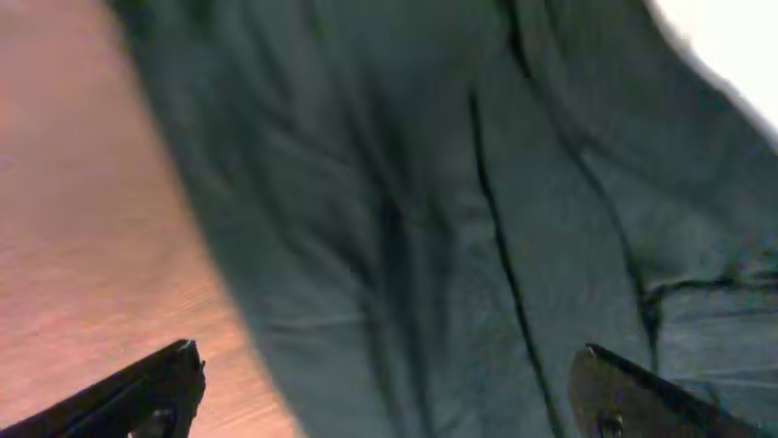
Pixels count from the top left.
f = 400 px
How far is the fabric at [481, 184] displaced sideways from the gripper fingers?
a) right: 45 millimetres b) left: 45 millimetres
Answer: a
Estimate how much forward motion is left before the fingertips come level with the fabric at [481, 184].
a) 105 millimetres b) 150 millimetres
Answer: a
